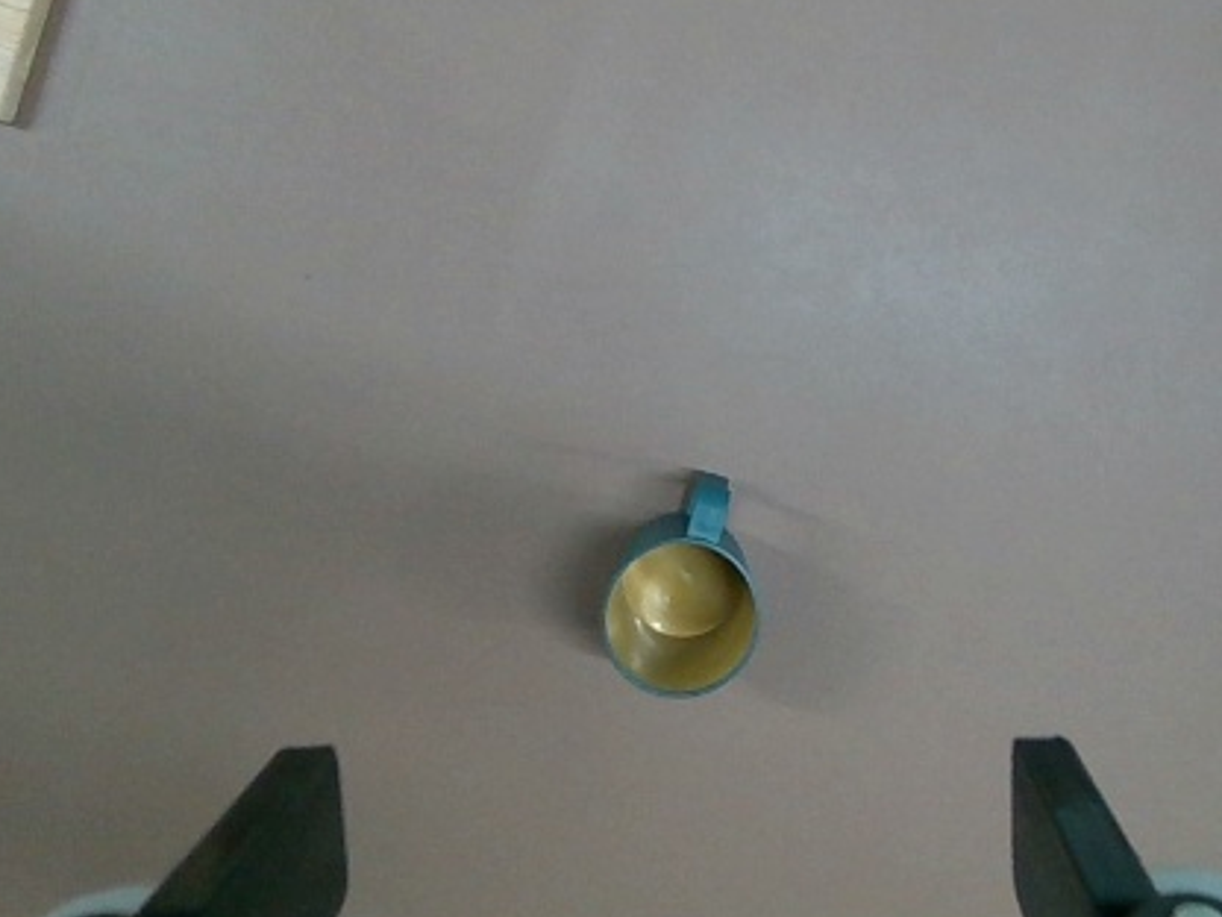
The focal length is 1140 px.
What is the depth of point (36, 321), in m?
0.654
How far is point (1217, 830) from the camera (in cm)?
69.5
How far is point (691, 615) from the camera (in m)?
0.672
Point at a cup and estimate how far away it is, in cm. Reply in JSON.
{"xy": [682, 603], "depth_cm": 67.2}
